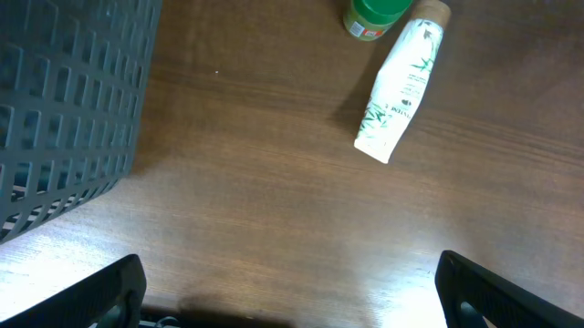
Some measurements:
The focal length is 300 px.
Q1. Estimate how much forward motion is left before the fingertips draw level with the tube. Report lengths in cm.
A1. 32.8 cm

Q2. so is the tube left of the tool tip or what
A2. nope

